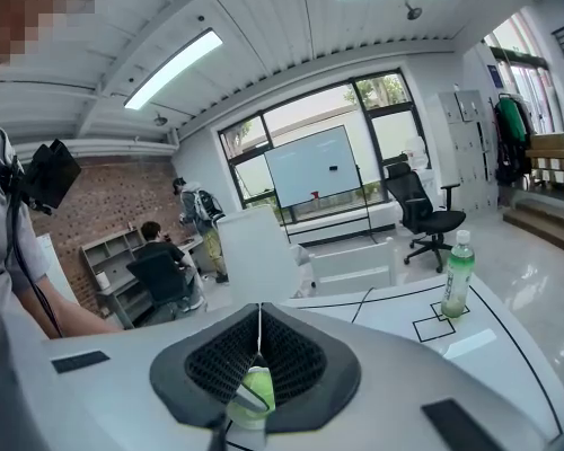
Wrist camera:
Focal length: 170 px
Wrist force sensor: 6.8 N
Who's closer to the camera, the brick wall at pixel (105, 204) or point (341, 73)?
brick wall at pixel (105, 204)
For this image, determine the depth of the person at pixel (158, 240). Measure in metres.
1.7
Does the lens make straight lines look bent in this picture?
Yes, strong fisheye distortion
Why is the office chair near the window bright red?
The office chair near the window is actually black, not red.
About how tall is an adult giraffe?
Roughly 4.5 to 5.5 metres
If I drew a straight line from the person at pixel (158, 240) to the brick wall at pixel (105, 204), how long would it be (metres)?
1.1
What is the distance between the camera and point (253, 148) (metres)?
3.0
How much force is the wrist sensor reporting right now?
The wrist sensor is reporting 6.8 N.
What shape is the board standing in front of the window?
The board is rectangular.
